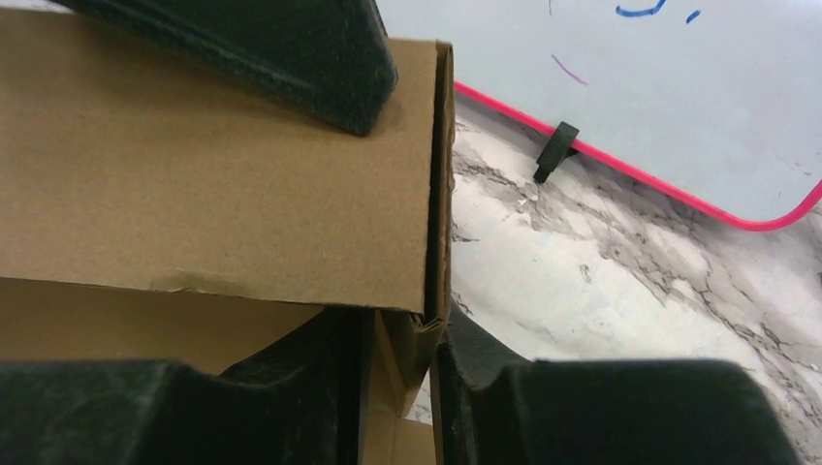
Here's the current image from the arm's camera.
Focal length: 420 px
Left/right direction to push the whiteboard at (680,79) to the paper box at (206,217): left.
the depth move for the whiteboard at (680,79) to reach the paper box at (206,217), relative to the camera, is closer
Sliding the paper box at (206,217) over to the whiteboard at (680,79) would move it in the image in this vertical direction: up.
